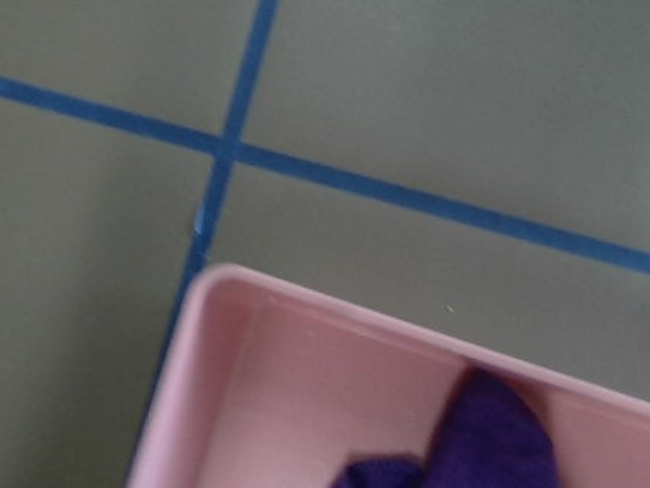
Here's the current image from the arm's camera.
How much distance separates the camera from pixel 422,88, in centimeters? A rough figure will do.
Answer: Estimated at 35 centimeters.
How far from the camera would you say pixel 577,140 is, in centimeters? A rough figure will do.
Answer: Around 35 centimeters.
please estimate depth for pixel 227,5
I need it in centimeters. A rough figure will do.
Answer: 36 centimeters or so.
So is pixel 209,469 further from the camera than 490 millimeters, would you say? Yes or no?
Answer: no
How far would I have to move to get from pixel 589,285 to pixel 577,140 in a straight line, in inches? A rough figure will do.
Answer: It's about 3 inches.
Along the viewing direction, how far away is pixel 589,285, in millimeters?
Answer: It's roughly 341 millimeters from the lens.
